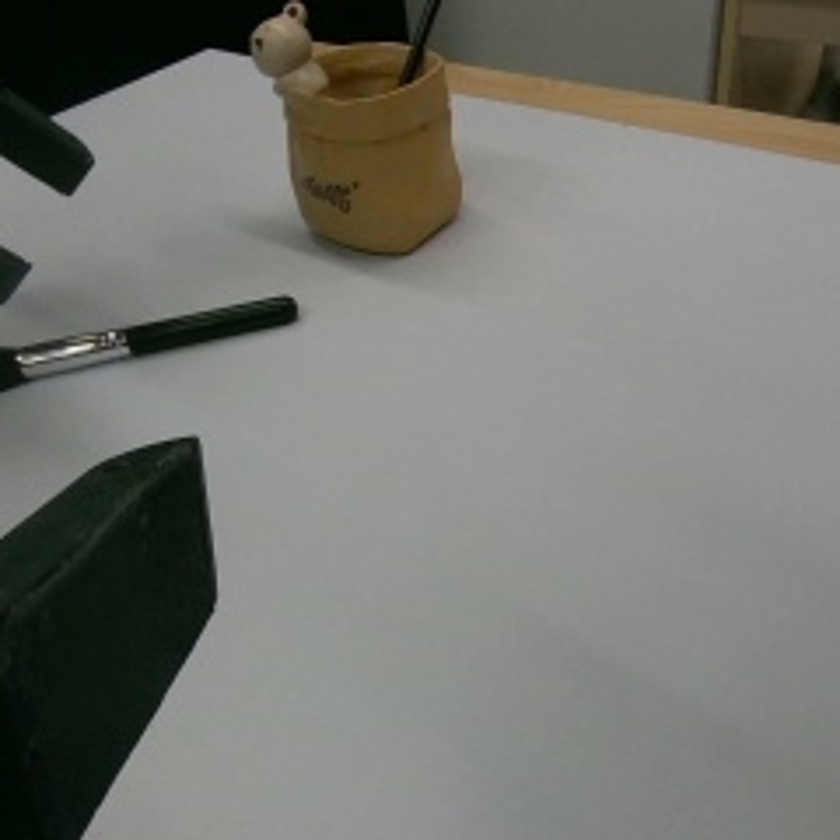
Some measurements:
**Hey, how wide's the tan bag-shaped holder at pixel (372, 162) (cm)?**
7 cm or so.

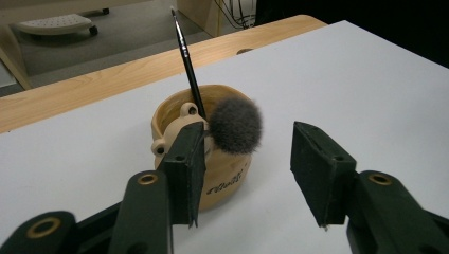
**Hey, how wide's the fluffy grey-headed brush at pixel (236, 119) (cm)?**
2 cm or so.

